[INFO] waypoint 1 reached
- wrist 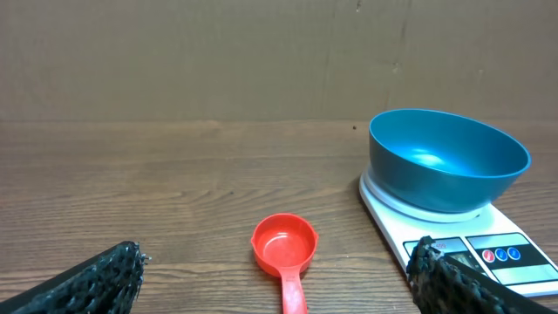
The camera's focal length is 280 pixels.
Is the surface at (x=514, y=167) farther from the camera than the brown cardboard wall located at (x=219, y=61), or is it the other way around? The brown cardboard wall located at (x=219, y=61)
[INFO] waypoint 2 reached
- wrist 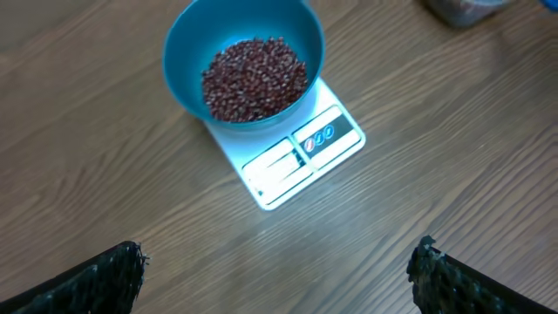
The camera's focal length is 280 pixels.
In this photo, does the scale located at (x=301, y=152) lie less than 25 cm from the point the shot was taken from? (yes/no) No
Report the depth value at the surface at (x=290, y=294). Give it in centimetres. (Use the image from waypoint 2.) 32.1 cm
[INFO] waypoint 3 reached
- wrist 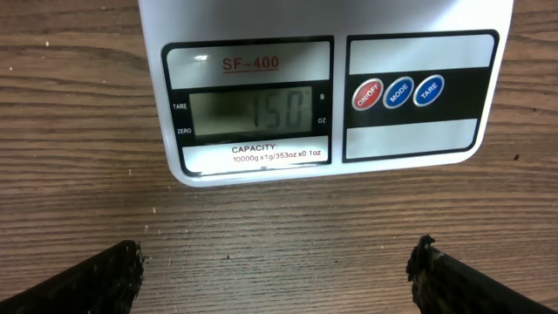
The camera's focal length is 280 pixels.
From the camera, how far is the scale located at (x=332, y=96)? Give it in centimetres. 12.4 cm
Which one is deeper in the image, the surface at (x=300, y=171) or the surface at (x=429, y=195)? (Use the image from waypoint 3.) The surface at (x=429, y=195)
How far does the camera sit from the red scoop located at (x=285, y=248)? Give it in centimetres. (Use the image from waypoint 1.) 30.3 cm
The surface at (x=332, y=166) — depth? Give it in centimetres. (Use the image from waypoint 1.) 46.0 cm
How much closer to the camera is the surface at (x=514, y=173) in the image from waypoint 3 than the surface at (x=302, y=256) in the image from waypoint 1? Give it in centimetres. 12.8 cm
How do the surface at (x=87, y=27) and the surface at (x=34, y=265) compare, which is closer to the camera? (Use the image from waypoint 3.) The surface at (x=87, y=27)
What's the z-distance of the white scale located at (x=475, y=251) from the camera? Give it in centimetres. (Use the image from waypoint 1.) 29.1 cm
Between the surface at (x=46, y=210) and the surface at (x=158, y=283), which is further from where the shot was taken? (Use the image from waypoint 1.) The surface at (x=46, y=210)
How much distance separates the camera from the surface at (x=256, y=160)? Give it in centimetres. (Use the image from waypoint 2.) 34.4 cm
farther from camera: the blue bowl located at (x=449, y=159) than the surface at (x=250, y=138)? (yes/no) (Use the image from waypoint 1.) No
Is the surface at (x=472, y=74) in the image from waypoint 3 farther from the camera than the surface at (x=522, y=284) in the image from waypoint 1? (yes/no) No
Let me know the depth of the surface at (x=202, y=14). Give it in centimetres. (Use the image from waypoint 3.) 10.8 cm
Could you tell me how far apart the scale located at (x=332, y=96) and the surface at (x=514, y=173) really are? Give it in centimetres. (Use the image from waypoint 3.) 12.8 cm
